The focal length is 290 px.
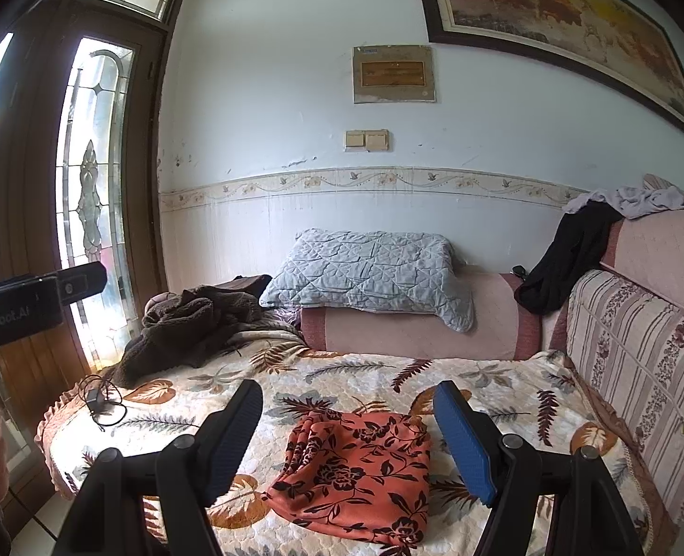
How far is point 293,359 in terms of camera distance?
830mm

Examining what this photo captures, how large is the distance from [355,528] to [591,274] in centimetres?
89.4

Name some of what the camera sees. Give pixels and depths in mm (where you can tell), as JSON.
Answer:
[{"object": "leaf-patterned bedspread", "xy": [495, 377], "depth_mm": 699}, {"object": "brown fleece blanket", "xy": [184, 330], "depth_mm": 764}, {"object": "grey quilted pillow", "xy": [368, 274], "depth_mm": 843}, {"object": "black cable", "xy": [101, 401]}]

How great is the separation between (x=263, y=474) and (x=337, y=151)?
1107 mm

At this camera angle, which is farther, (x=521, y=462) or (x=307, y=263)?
(x=307, y=263)

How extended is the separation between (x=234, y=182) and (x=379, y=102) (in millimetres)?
727

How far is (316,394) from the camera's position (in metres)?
0.667

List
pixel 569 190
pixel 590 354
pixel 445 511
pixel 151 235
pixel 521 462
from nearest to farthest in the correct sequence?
1. pixel 521 462
2. pixel 445 511
3. pixel 590 354
4. pixel 569 190
5. pixel 151 235

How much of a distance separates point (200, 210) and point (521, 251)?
1477mm

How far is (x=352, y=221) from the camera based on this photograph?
1.146 metres

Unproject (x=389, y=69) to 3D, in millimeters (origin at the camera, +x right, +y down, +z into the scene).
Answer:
(189, -873, 958)

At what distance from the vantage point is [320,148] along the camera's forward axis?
43.60 inches

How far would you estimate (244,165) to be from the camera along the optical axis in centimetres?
119.4

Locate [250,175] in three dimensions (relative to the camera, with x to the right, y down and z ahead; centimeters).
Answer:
(-40.8, -46.7, 119.8)

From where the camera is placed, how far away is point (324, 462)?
1.284 feet

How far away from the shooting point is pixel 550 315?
778mm

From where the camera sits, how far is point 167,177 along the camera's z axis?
1.263 metres

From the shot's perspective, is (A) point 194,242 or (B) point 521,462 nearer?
(B) point 521,462
